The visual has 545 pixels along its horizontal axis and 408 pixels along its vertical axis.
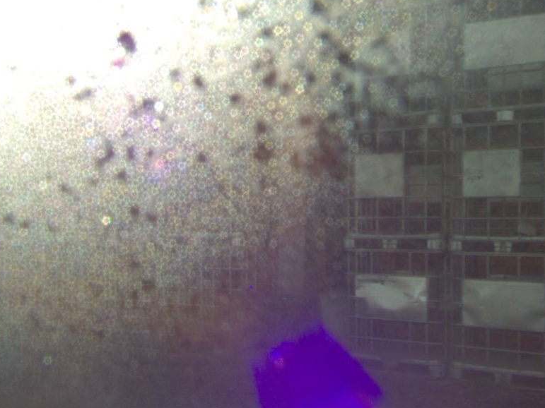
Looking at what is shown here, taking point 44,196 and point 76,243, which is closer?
point 76,243

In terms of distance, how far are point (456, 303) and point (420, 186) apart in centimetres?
156

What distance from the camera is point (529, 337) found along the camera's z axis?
24.3 feet

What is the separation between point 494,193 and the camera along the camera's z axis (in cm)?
651

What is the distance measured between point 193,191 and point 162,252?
3.27 feet

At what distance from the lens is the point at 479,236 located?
8105 mm

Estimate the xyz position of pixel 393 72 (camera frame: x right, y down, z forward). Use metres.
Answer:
(1.16, -1.23, 6.91)

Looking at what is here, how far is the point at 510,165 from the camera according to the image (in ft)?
21.2

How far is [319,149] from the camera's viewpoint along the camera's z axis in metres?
7.58

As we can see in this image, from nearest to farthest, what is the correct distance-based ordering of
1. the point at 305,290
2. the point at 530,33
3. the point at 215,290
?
the point at 530,33 → the point at 305,290 → the point at 215,290

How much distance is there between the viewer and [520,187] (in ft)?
21.0

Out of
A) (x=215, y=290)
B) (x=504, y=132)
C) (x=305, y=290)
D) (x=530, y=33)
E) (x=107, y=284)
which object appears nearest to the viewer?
(x=530, y=33)

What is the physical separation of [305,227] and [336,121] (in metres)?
12.2

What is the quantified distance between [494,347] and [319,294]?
6.47 feet

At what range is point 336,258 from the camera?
907 cm

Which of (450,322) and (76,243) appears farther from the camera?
(76,243)

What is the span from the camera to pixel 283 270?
7.33 m

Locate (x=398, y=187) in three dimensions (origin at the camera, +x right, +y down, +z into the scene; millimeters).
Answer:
(1191, -153, 6817)

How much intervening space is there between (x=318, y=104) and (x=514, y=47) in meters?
2.04

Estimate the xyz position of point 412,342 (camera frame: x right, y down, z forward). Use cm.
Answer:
(156, 151, 801)

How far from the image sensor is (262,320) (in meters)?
6.26

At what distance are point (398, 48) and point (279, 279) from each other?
98.5 inches
